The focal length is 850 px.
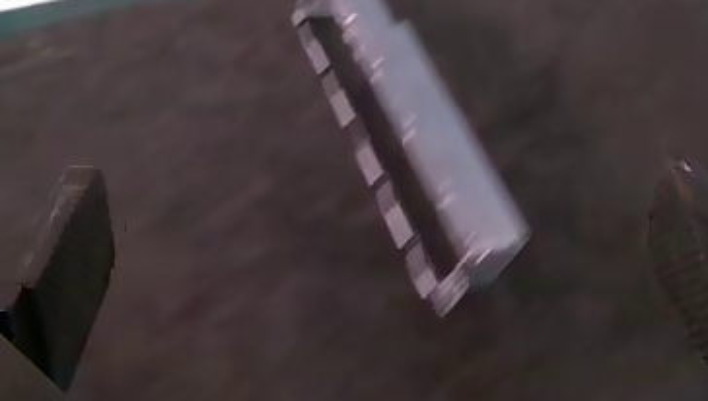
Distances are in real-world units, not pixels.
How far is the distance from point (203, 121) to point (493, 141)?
10.8 cm

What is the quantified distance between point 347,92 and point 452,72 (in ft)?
0.155

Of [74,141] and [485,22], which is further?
[485,22]

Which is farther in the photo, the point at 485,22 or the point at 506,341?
the point at 485,22

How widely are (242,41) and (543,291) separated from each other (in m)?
0.142

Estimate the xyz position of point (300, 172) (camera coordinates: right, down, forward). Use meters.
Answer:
(-0.019, -0.010, 0.292)

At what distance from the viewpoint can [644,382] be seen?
286 millimetres

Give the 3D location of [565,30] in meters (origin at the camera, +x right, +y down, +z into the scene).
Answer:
(0.090, -0.073, 0.360)

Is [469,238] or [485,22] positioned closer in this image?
[469,238]

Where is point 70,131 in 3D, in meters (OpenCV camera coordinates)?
(-0.094, -0.023, 0.277)

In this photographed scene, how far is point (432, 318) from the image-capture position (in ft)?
0.903

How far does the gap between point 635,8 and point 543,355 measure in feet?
0.589

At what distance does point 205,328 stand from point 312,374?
35 millimetres

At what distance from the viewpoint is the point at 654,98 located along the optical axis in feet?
1.150

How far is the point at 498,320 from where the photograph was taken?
0.282 m

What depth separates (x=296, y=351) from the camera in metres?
0.258

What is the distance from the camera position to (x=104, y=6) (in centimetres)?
30.9

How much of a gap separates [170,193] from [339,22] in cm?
9.3

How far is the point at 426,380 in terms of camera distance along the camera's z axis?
0.265 metres

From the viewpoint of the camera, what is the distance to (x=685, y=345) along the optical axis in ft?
0.973

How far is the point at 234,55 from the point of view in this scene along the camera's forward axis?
312mm
